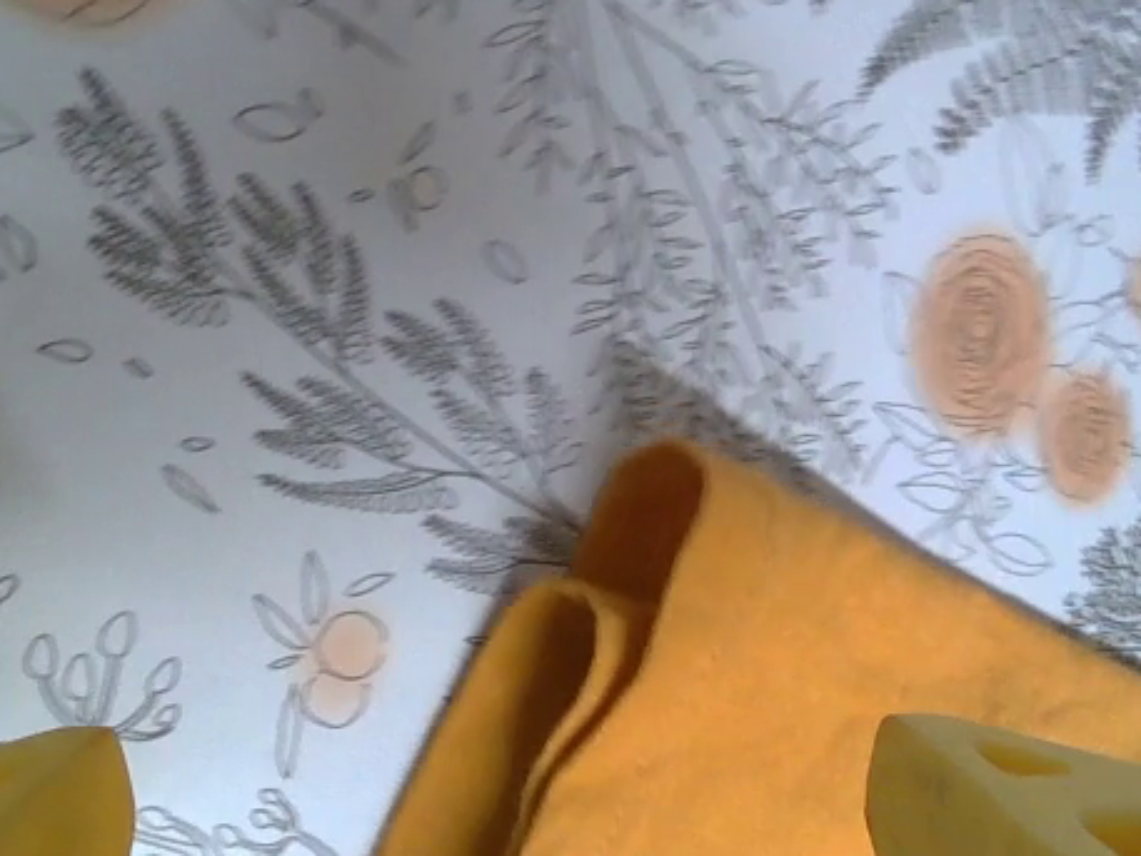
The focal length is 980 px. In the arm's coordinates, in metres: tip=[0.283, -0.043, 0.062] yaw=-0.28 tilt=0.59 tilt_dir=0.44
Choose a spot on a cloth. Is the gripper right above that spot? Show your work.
Cloth: pixel (630, 824)
Spot straight below the gripper: (333, 623)
Offset right in the image ≈ 0.043 m
Offset up in the image ≈ -0.035 m
Image right, in the arm's axes = (cos(yaw), sin(yaw)) = (cos(-0.28), sin(-0.28)) = (0.961, -0.276)
Image up, in the arm's axes = (-sin(yaw), cos(yaw)) = (0.276, 0.961)
Move = offset right · image right + offset up · image up = 0.043 · (0.961, -0.276) + (-0.035) · (0.276, 0.961) = (0.032, -0.046) m
Goal = tip + move = (0.283, -0.043) + (0.032, -0.046) = (0.315, -0.089) m
Distance to move = √(0.032² + (-0.046)²) = 0.056 m
Lined up (within 0.02 m)? 0.056 ≥ 0.02, so no
